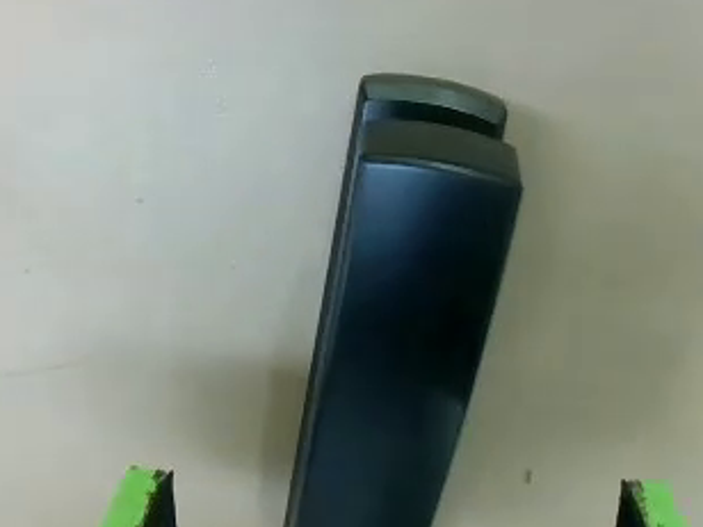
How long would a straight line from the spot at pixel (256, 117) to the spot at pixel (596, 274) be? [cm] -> Close to 8.7 centimeters.
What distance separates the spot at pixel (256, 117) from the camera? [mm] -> Somewhere near 182 millimeters.
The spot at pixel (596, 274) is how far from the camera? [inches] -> The depth is 7.4 inches.
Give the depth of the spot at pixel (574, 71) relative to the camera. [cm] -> Around 17.7 centimeters.
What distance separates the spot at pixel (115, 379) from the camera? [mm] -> About 198 millimeters.
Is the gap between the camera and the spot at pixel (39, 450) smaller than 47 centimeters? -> Yes
